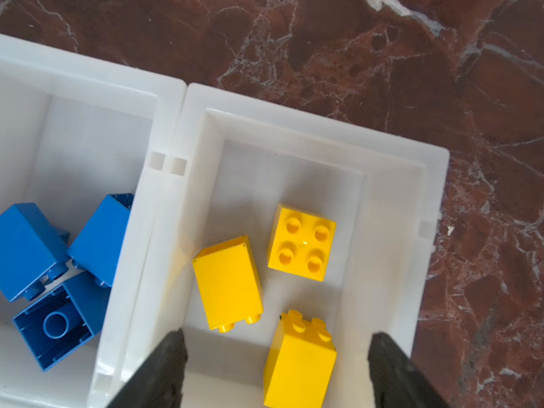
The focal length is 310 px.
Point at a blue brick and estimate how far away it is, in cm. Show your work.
Location: (62, 321)
Endpoints: (49, 291), (85, 342)
Span in pixels = √((85 − 49)² + (342 − 291)²) = 62 px
Actual span ≈ 3.3 cm
Depth = focal length × actual span ÷ span in pixels = 310 × 3.3 ÷ 62 = 16.5 cm
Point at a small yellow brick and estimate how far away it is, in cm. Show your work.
Location: (301, 240)
Endpoints: (292, 273), (308, 213)
Span in pixels = √((308 − 292)² + (273 − 213)²) = 62 px
Actual span ≈ 3.3 cm
Depth = focal length × actual span ÷ span in pixels = 310 × 3.3 ÷ 62 = 16.5 cm
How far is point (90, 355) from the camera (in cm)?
19.4
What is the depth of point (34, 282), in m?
0.167
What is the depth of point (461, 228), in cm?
21.7
